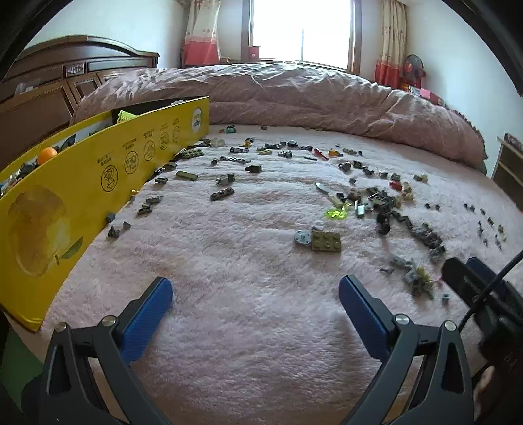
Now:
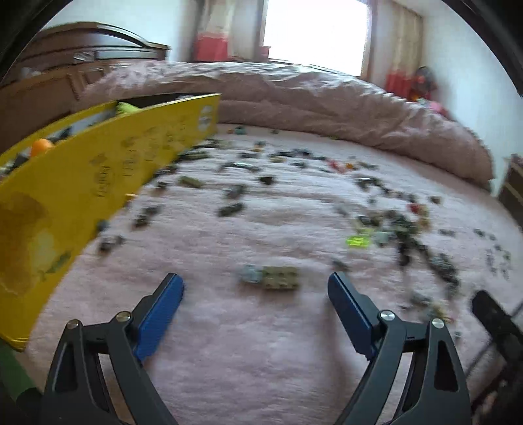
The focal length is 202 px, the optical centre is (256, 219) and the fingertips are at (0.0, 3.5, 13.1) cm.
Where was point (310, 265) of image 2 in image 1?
[290, 234]
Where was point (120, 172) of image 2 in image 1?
[123, 171]
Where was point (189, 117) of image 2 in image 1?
[182, 120]
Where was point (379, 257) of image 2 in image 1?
[357, 226]
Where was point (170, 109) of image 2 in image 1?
[163, 113]
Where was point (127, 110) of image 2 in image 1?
[124, 117]
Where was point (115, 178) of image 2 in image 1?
[119, 177]
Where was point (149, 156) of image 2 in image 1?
[148, 156]
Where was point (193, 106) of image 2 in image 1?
[185, 109]
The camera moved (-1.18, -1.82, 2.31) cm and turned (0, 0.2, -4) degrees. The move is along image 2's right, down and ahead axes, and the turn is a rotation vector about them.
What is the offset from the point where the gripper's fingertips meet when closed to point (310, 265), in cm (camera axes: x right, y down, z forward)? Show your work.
Match in image 1: (290, 234)
Lens distortion: small
Without the rotation = (290, 234) rotated by (0, -0.2, 4) degrees = (288, 236)
Disparity in y = 236 - 265 = -29 px
Pixels from centre = 236 - 219 = 17 px
Depth = (focal length · move down - pixels from centre · move ahead) / disparity = (202 · (-1.82) - 17 · 2.31) / (-29) = (-367.64 - 39.27) / (-29) = -406.91 / (-29) = 14.0 cm
Right of the camera ≈ 3.9 cm
Down from the camera ≈ 3.4 cm
From the fingertips = (right, down, depth) - fingertips = (3.9, 3.4, 14.0) - (0.0, 3.5, 13.1) = (3.9, -0.1, 0.9) cm
Between the fingers? maybe
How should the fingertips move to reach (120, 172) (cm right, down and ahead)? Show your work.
Match in image 1: (123, 171)
Lens distortion: too large to triangulate
Depth ≈ 15.5 cm
Right of the camera ≈ -12.8 cm
Down from the camera ≈ -4.4 cm
From the fingertips = (right, down, depth) - fingertips = (-12.8, -4.4, 15.5) - (0.0, 3.5, 13.1) = (-12.8, -7.9, 2.4) cm
Between the fingers? no
